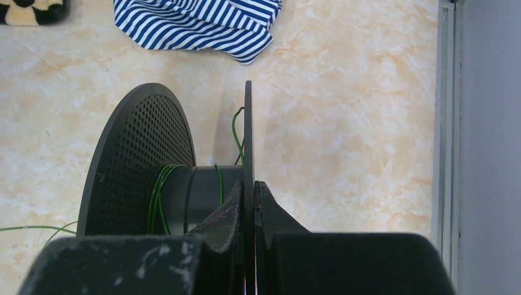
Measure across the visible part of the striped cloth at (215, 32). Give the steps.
Physical size ≈ 19.1 cm
Edge pixels: (124, 32), (268, 32)
Size in the image = 268 - 124 = 144 px
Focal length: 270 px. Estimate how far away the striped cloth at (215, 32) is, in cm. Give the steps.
Depth = focal length * physical size / size in the image = 270 * 19.1 / 144 = 35.8 cm
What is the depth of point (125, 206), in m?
0.131
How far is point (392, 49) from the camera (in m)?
0.398
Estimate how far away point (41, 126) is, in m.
0.339
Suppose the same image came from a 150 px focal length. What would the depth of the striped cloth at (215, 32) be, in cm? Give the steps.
Depth = focal length * physical size / size in the image = 150 * 19.1 / 144 = 19.9 cm
